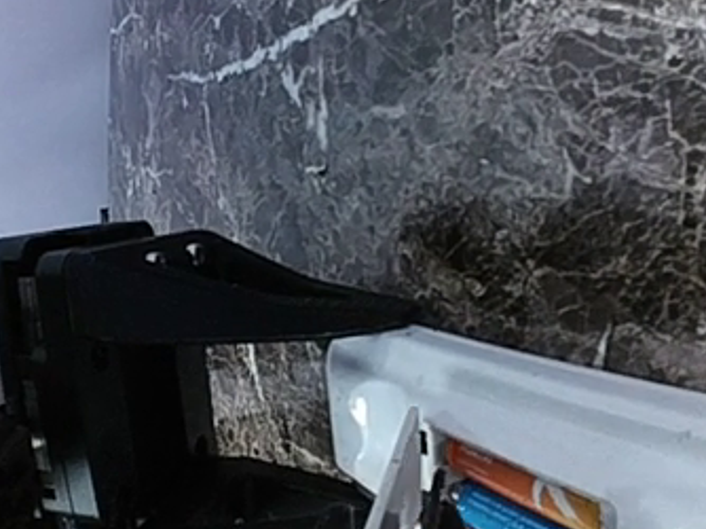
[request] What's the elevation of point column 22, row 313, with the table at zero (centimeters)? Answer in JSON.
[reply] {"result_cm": 9.3}
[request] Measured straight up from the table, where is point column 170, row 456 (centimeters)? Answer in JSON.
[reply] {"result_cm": 5.5}
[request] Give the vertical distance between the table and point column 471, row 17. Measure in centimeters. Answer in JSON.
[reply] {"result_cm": 0.0}
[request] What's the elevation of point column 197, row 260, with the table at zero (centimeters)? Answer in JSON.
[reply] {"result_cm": 4.5}
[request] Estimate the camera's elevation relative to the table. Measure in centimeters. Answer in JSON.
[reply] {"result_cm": 9.3}
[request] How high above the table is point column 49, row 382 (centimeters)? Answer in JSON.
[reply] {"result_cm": 8.9}
